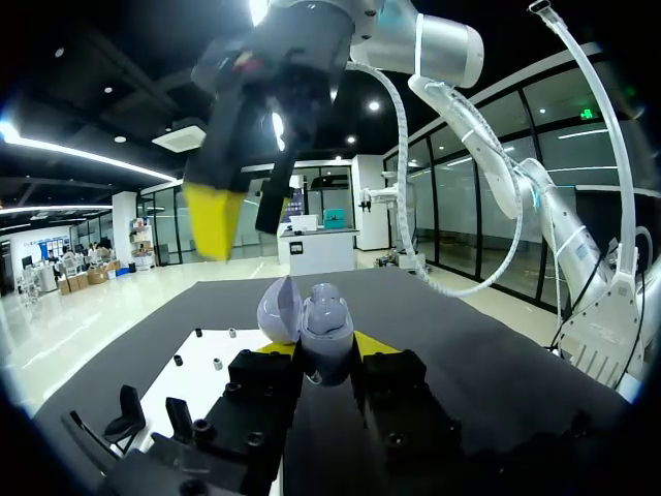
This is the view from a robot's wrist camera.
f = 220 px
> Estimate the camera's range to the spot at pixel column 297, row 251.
8.1 feet.
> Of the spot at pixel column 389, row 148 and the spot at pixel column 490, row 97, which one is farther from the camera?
The spot at pixel column 389, row 148.
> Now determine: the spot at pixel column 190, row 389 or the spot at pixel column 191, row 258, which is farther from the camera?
The spot at pixel column 191, row 258.
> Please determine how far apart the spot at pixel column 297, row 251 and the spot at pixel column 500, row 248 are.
7.9 feet.
